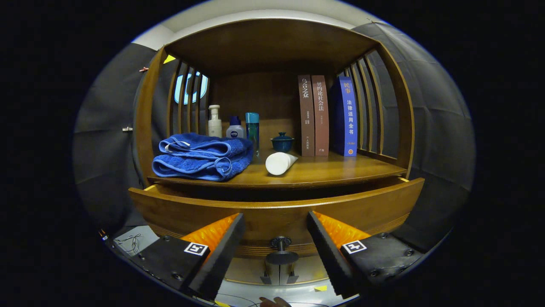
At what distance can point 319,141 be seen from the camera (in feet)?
1.188

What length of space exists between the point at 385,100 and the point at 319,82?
0.645 meters

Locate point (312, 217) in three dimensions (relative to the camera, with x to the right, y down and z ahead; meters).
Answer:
(0.036, 0.064, 0.120)

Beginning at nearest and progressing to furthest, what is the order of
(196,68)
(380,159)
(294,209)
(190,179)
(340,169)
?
(294,209) → (190,179) → (340,169) → (380,159) → (196,68)

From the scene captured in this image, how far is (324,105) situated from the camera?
335 mm

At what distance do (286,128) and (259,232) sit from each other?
437mm

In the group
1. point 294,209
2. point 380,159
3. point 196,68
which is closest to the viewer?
point 294,209

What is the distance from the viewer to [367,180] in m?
0.184

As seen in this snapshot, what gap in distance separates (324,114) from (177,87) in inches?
39.10

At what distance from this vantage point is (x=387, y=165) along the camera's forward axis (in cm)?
23.2

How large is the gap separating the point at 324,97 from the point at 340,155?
189mm

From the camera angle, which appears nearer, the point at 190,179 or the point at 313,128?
the point at 190,179

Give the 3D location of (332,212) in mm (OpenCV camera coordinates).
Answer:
(63, 67, 135)

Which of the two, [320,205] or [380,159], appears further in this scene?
[380,159]

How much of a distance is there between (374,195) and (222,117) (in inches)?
21.56

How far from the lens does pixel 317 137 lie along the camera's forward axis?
0.361 m

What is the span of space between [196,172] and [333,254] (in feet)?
0.682

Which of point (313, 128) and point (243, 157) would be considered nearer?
point (243, 157)

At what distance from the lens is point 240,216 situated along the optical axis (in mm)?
124

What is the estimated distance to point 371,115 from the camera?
296 millimetres

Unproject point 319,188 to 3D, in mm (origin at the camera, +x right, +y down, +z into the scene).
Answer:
(64, 48, 190)

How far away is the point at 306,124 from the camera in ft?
1.155

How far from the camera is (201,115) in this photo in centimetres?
43.3
